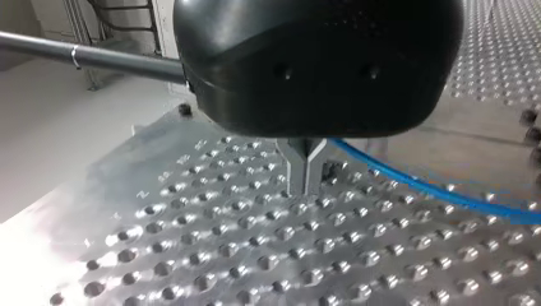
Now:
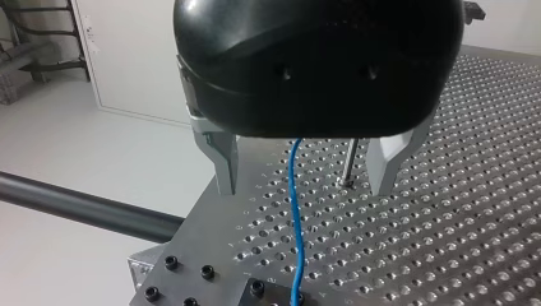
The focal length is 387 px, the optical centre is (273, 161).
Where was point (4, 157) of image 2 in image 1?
[89, 131]
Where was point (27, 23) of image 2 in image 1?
[112, 20]
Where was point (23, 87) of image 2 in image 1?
[108, 76]
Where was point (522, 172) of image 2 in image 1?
out of view
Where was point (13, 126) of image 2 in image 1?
[97, 108]
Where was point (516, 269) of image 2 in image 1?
out of view
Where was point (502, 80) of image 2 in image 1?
out of view
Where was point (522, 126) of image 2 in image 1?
out of view
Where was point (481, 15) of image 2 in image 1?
out of view
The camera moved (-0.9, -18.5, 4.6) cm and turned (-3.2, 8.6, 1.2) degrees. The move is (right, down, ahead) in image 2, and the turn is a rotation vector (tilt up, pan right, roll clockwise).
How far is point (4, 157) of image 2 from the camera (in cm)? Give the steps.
Same point in image 1: (89, 131)
Lens distortion: small
Without the rotation = (89, 131) rotated by (3.2, -8.6, -1.2) degrees = (9, 110)
Disparity in y = 110 - 157 = -47 px
Pixels from centre = 110 - 161 = -51 px
Depth = (focal length * move down - pixels from centre * move ahead) / disparity = (387 * (-18.5) - (-51) * 4.6) / (-47) = (-7159.5 - (-234.6)) / (-47) = -6924.9 / (-47) = 147.3 cm
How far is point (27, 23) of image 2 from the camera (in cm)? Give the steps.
Same point in image 1: (112, 20)
Lens distortion: small
Without the rotation = (112, 20) rotated by (3.2, -8.6, -1.2) degrees = (30, -13)
Disparity in y = -13 - 23 = -36 px
Pixels from centre = -13 - 161 = -174 px
Depth = (focal length * move down - pixels from centre * move ahead) / disparity = (387 * (-18.5) - (-174) * 4.6) / (-36) = (-7159.5 - (-800.4)) / (-36) = -6359.1 / (-36) = 176.6 cm
